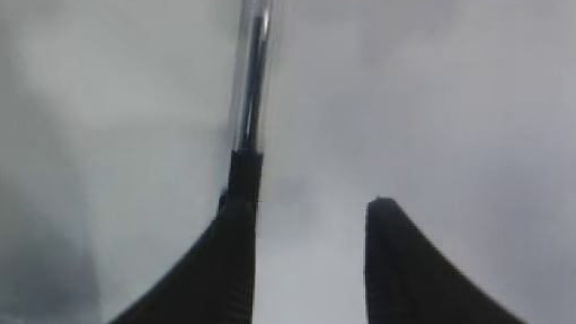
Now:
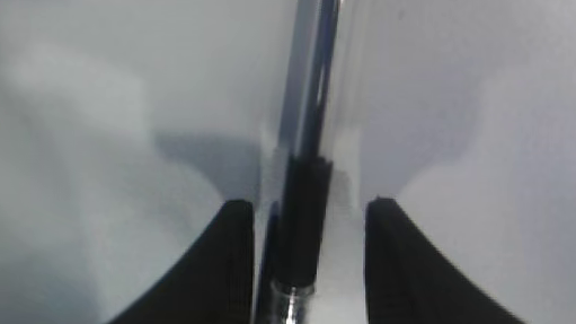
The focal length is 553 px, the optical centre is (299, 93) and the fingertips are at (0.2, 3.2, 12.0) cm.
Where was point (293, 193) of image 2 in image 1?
[233, 172]
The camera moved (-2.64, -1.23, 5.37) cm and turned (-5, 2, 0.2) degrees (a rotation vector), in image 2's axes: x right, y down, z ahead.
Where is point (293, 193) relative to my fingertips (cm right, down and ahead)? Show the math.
Same point in image 1: (233, 172)
Lens distortion: small
Without the rotation = (233, 172) rotated by (5, -2, -0.2) degrees = (214, 124)
Disparity in x = 214 - 293 = -79 px
Pixels from centre = 214 - 299 = -85 px
Depth = (focal length × move right - pixels from centre × move ahead) / disparity = (553 × (-2.64) - (-85) × 5.37) / (-79) = (-1459.92 - (-456.45)) / (-79) = -1003.47 / (-79) = 12.7 cm
Right of the camera = (x - centre x) × depth / focal length = (293 - 299) × 12.7 / 553 = -0.1 cm
Down from the camera = (y - centre y) × depth / focal length = (193 - 93) × 12.7 / 553 = 2.3 cm
Offset = (right, down, depth) - fingertips = (-0.1, 2.3, 12.7) - (0.2, 3.2, 12.0) = (-0.3, -0.9, 0.7) cm
Is that point where the fingertips would close? maybe
